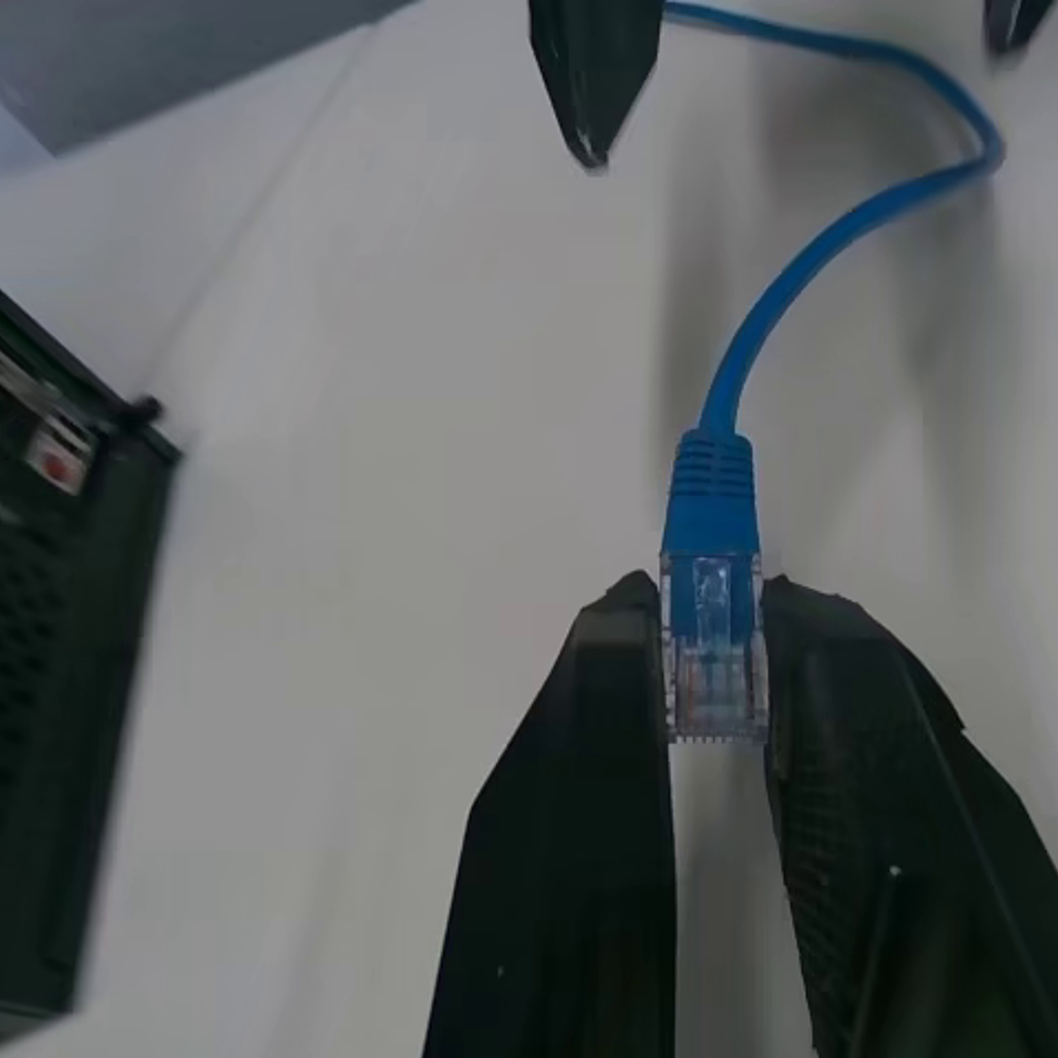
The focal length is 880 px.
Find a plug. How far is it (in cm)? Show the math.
Pixel: (711, 558)
Opposite edges: (659, 589), (759, 585)
Span in the image = √((759 − 659)² + (589 − 585)²) = 100 px
Physical span ≈ 1.1 cm
Depth = focal length × physical span / span in the image = 880 × 1.1 / 100 = 9.7 cm
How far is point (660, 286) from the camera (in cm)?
23.6
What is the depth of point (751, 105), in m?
0.27
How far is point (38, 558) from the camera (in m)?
0.22
